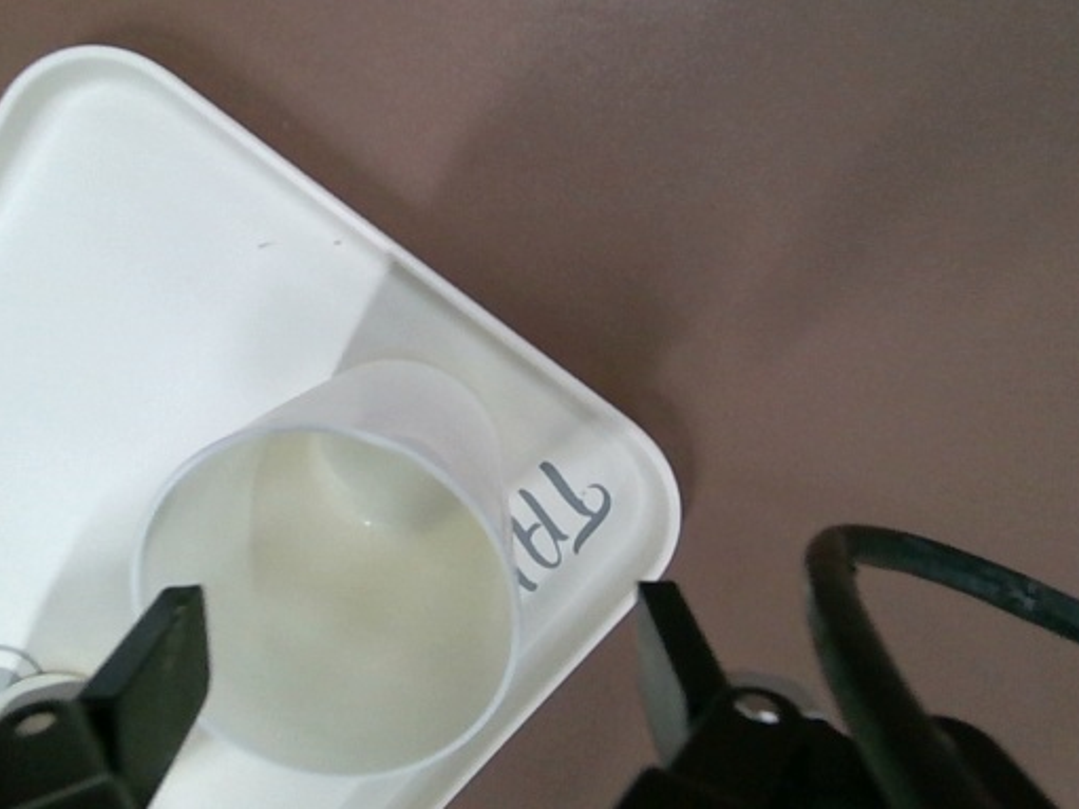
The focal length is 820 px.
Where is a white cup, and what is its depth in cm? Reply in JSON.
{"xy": [334, 609], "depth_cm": 20.3}
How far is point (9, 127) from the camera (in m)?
0.220
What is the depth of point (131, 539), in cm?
25.4
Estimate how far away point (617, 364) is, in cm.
22.8
